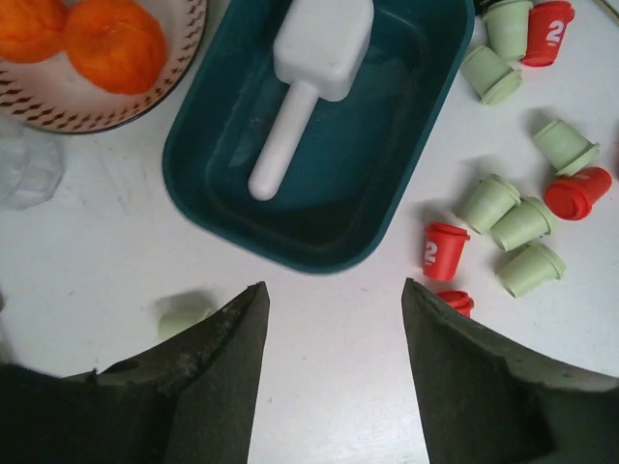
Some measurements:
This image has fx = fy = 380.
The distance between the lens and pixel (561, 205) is 0.305 m.
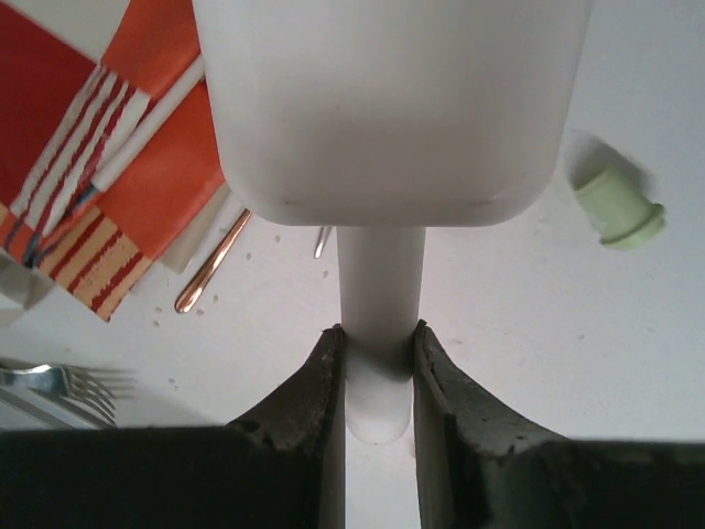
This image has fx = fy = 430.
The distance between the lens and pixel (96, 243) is 0.247 m.
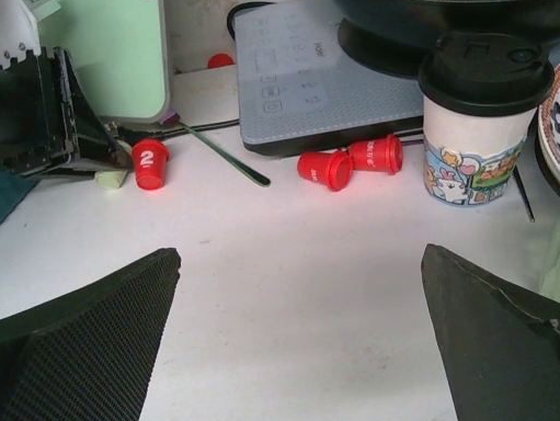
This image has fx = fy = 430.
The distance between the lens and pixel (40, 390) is 0.077 m.
